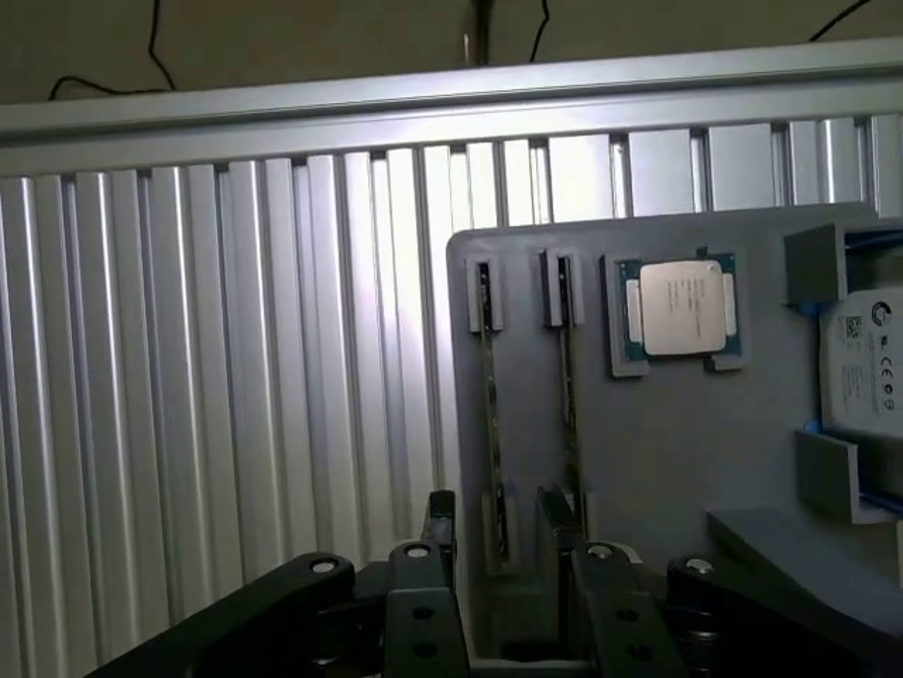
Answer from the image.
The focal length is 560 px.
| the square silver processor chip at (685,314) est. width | 3.8 centimetres |
